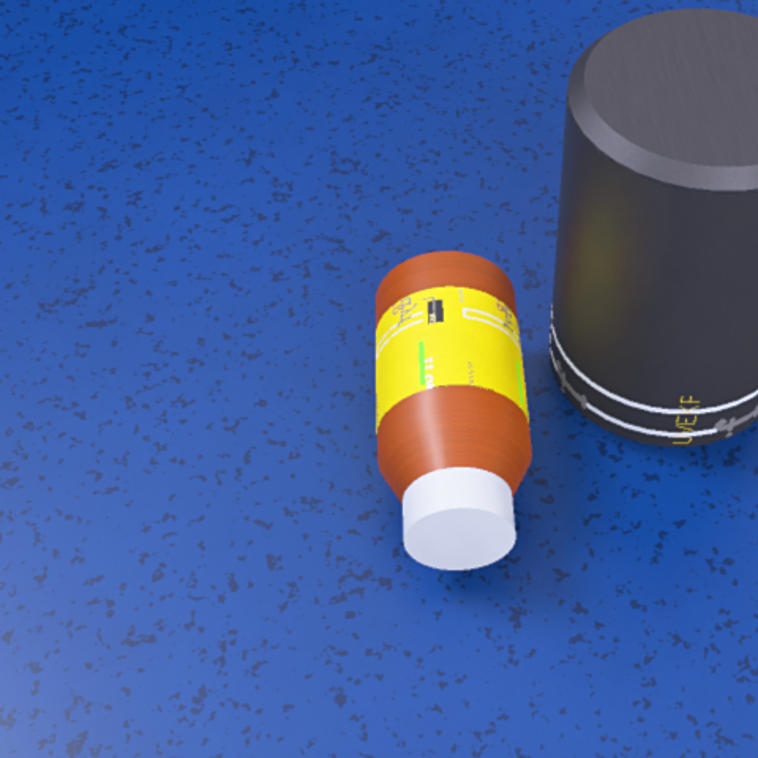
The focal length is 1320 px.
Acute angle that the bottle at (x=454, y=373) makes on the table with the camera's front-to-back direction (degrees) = 3
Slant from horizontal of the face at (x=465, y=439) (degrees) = 28
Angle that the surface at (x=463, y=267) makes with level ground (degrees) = 14
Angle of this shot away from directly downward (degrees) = 40
